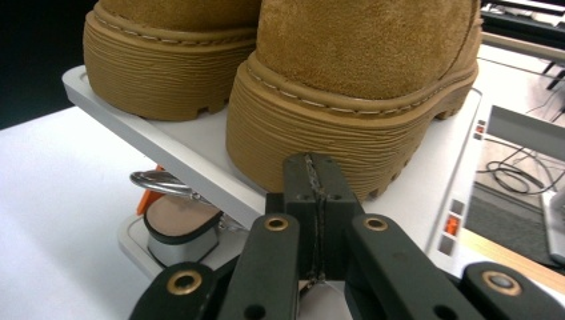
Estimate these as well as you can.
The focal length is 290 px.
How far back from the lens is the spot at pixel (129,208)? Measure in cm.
Somewhere near 31.6 centimeters.
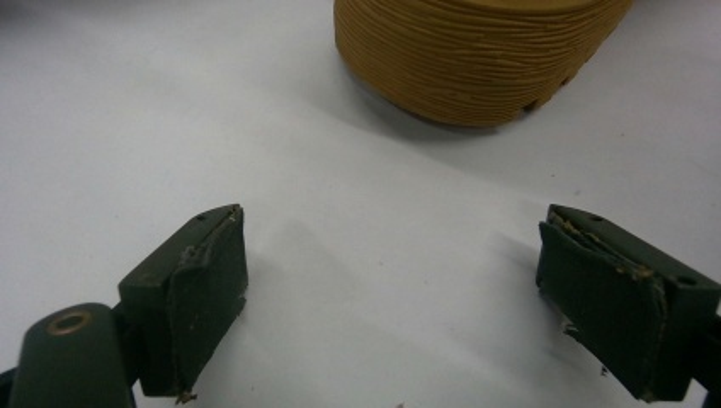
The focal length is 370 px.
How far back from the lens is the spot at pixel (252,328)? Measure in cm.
Somewhere near 9.7 centimeters.
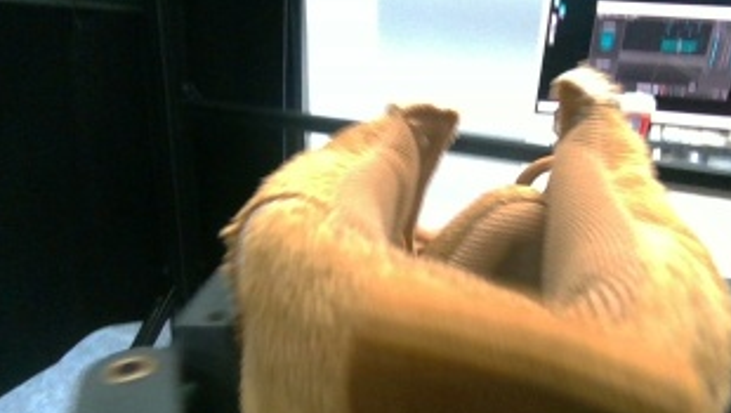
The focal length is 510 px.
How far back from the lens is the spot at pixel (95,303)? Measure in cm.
Somewhere near 135.9 centimeters.
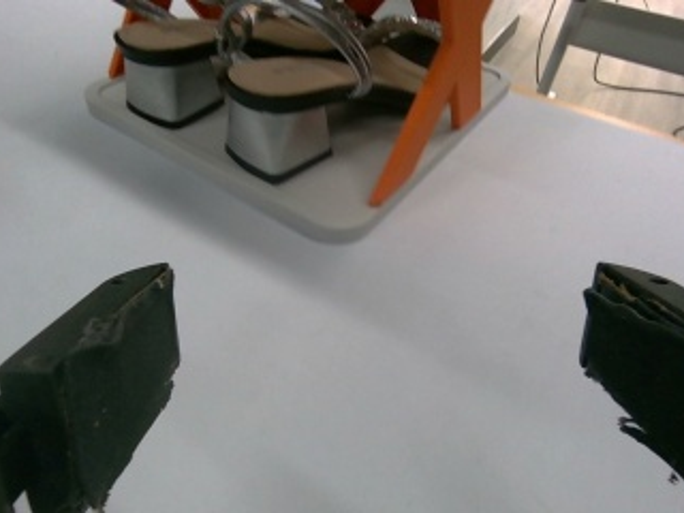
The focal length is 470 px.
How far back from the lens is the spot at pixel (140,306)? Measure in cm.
Somewhere near 7.8 centimeters.
